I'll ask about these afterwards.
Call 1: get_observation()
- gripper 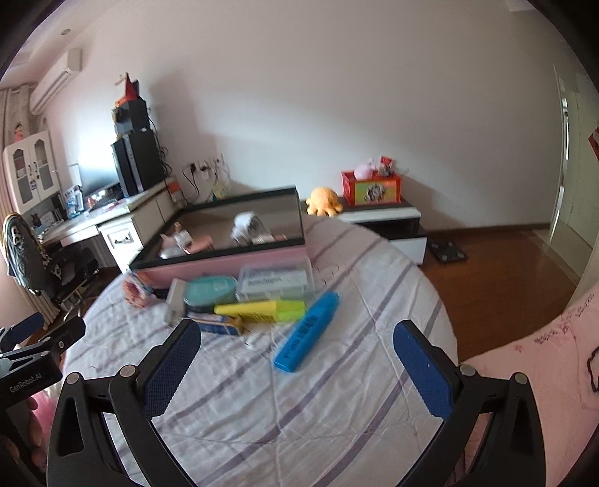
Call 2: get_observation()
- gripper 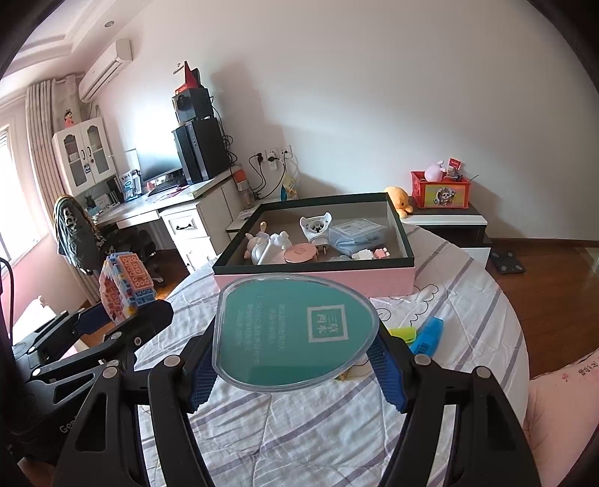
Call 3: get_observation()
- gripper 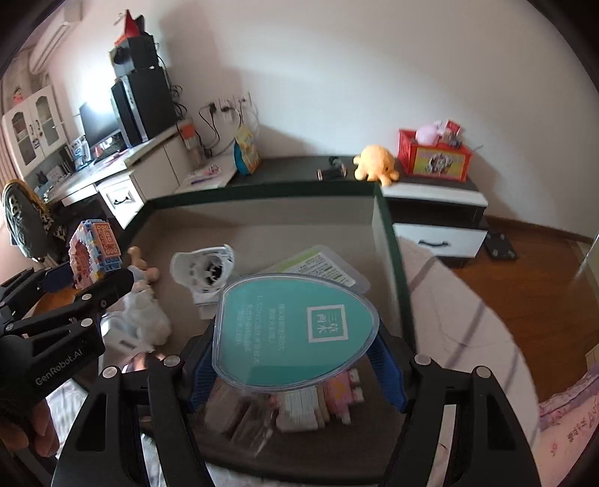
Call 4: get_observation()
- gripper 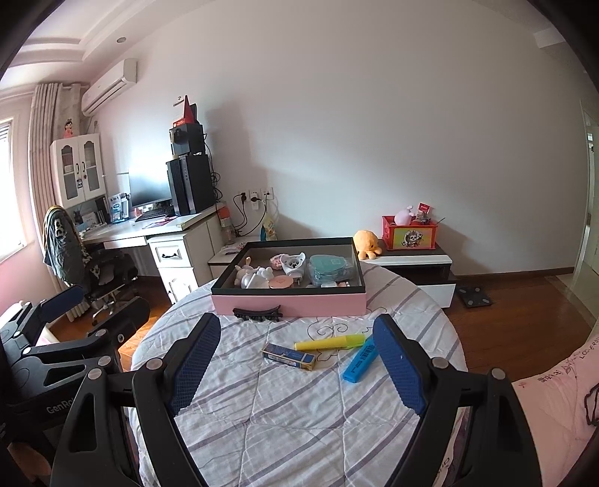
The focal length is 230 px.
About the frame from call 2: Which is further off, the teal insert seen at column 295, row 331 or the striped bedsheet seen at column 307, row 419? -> the striped bedsheet
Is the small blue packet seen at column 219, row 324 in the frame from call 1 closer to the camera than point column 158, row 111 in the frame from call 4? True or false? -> true
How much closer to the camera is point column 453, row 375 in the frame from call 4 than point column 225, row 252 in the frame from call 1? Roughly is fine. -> 23 cm
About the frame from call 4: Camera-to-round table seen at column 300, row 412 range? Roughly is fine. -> 23 cm
